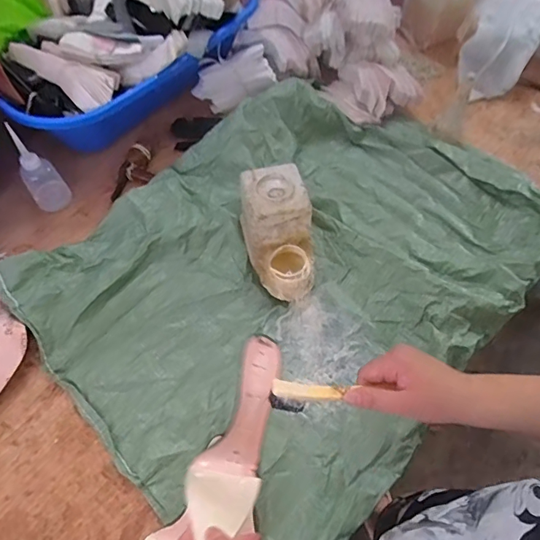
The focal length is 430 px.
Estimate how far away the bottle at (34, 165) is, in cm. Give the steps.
Endpoints: (3, 122), (65, 208)
Actual size ~ 19.4 cm
Apparent size = sqrt((65 - 3)**2 + (208 - 122)**2) = 106 px
Depth = focal length * actual size / apparent size = 430 * 19.4 / 106 = 78.7 cm
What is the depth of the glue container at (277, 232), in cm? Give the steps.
Endpoints: (277, 165), (281, 301)
Actual size ~ 23.5 cm
Apparent size = sqrt((281 - 277)**2 + (301 - 165)**2) = 136 px
Depth = focal length * actual size / apparent size = 430 * 23.5 / 136 = 74.3 cm
